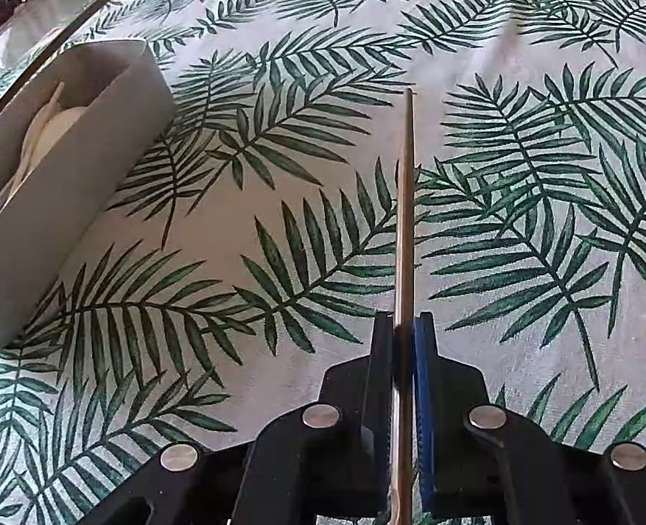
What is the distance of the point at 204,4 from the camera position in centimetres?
40.1

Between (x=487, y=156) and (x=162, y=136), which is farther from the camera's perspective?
(x=162, y=136)

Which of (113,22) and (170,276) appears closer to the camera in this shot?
(170,276)

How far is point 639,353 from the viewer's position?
0.139 m

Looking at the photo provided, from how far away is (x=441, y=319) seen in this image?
170 mm

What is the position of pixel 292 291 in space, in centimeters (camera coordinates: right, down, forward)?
(-1.3, 1.2, 19.2)

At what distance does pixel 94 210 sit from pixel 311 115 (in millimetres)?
142

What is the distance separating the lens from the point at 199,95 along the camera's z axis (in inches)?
11.61

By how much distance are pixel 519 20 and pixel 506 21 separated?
0.012m

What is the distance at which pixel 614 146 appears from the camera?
0.628ft

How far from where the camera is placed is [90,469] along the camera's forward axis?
166 millimetres

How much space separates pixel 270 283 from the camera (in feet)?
0.645

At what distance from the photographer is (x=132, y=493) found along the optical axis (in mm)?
63

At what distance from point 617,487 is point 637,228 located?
0.156m

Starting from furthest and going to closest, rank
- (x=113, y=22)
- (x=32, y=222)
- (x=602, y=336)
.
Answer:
(x=113, y=22) > (x=32, y=222) > (x=602, y=336)

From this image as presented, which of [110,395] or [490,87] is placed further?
[490,87]

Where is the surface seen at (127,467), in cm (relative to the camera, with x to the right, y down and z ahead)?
(-8.4, 8.6, 16.4)

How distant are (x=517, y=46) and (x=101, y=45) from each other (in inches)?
11.78

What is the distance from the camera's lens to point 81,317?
0.694ft

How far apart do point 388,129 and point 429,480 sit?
0.198 meters

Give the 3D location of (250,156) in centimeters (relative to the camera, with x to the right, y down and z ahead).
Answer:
(-4.1, -5.8, 24.5)

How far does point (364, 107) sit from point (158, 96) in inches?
5.26

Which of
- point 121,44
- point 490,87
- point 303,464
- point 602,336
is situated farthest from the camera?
point 121,44
